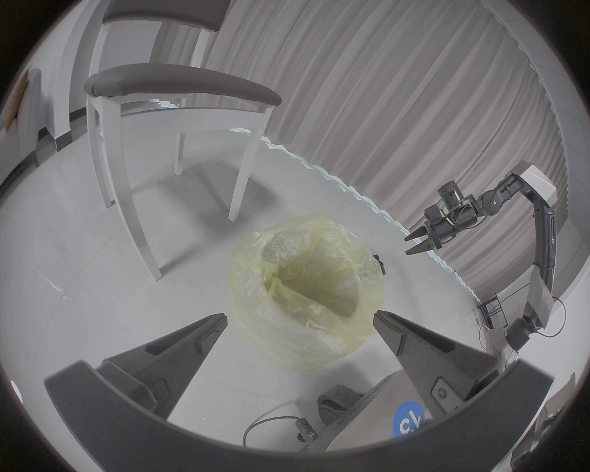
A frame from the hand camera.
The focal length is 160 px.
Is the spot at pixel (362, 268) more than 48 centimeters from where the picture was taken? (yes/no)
No
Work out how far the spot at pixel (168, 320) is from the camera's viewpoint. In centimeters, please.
29.9 centimeters
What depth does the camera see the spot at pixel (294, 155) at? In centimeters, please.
133.8 centimeters
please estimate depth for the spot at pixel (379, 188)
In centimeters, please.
135.1 centimeters
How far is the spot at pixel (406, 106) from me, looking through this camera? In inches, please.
33.0 inches
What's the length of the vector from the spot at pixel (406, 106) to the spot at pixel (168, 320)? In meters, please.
1.752 meters
